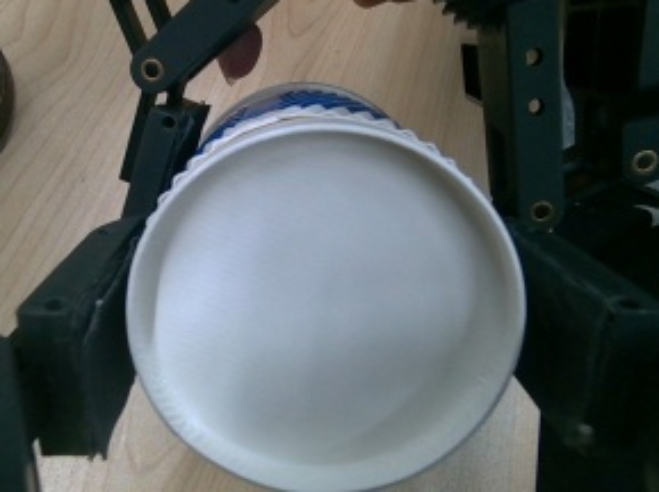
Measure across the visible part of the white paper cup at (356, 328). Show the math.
Actual span ≈ 5.4 cm
Edges: (169, 191), (482, 420)
Span in pixels = √((482 − 169)² + (420 − 191)²) = 388 px
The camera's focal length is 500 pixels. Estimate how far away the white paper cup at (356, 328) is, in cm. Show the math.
Depth = focal length × actual span / span in pixels = 500 × 5.4 / 388 = 7.0 cm
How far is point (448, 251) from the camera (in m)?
0.069
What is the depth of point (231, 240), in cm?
7.0
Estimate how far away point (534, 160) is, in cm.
9.9
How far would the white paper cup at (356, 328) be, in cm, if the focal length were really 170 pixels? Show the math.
Depth = focal length × actual span / span in pixels = 170 × 5.4 / 388 = 2.4 cm
